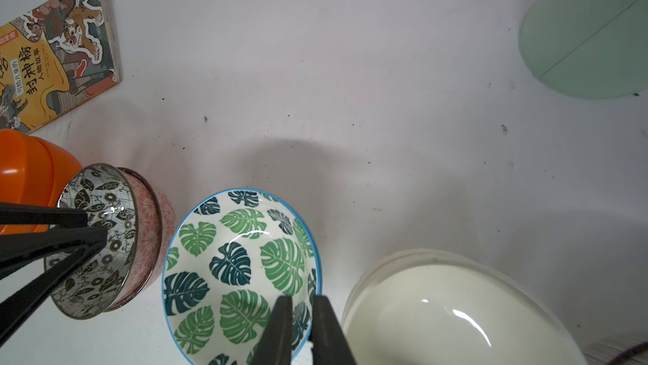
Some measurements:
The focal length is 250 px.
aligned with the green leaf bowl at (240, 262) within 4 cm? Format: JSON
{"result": false}
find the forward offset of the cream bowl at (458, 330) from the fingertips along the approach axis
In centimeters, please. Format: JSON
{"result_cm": 4.0}
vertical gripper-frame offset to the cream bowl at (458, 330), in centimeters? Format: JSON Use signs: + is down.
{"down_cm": 7.5}
